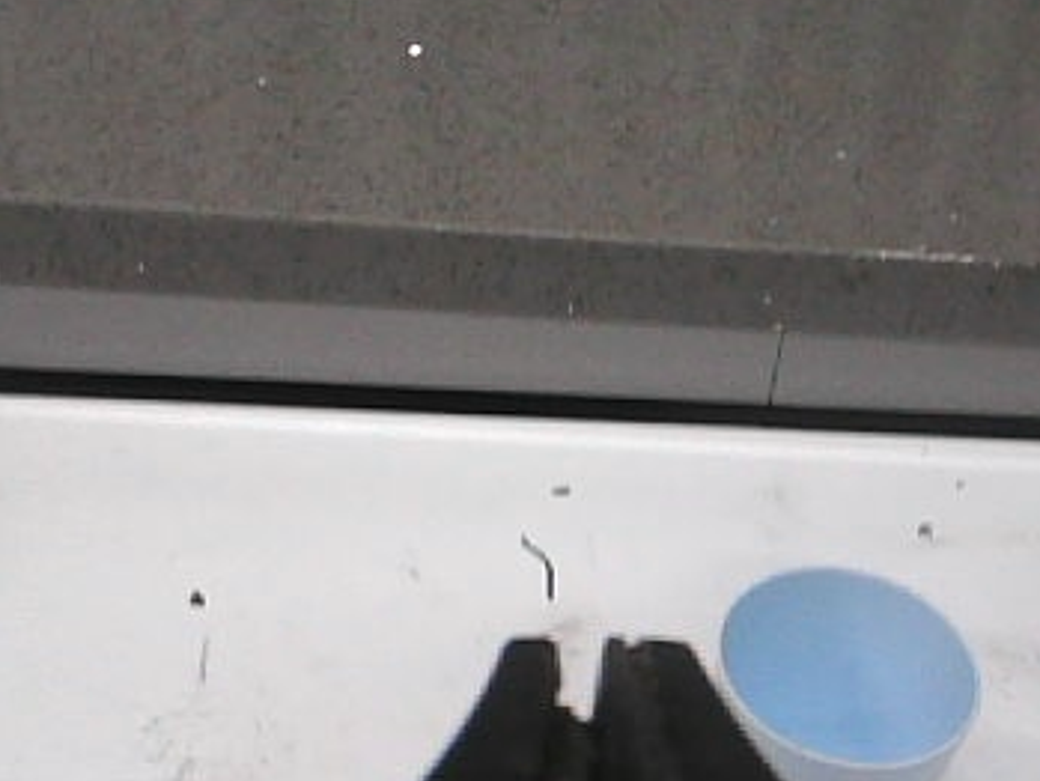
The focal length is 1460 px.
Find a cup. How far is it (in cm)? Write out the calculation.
Pixel: (853, 678)
Endpoints: (750, 591), (938, 779)
Apparent span = √((938 - 750)² + (779 - 591)²) = 266 px
Actual span ≈ 7.8 cm
Distance from the camera = focal length × actual span / apparent span = 1460 × 7.8 / 266 = 42.8 cm
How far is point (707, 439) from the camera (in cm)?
62.1
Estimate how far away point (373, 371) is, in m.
0.61
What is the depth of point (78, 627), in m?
0.51
